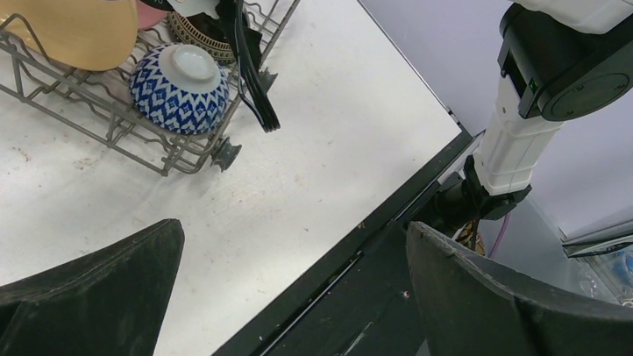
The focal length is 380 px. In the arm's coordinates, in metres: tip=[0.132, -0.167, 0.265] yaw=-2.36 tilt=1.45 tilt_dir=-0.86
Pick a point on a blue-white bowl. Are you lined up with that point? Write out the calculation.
Blue-white bowl: at (178, 78)
Spot straight below the gripper: (155, 329)
Offset right in the image ≈ -0.040 m, ignoring height (the point only appears right of the landing spot because of the viewpoint)
Offset up in the image ≈ 0.242 m
Image right, in the arm's axes = (cos(yaw), sin(yaw)) = (cos(-2.36), sin(-2.36)) = (-0.710, -0.704)
Image up, in the arm's axes = (-sin(yaw), cos(yaw)) = (0.704, -0.710)
Move = offset right · image right + offset up · image up = -0.040 · (-0.710, -0.704) + 0.242 · (0.704, -0.710) = (0.199, -0.144) m
Target = tip + move = (0.132, -0.167) + (0.199, -0.144) = (0.331, -0.311) m
Length of the move = √(0.199² + (-0.144)²) = 0.246 m
Lined up (within 0.02 m)? 0.246 ≥ 0.02, so no
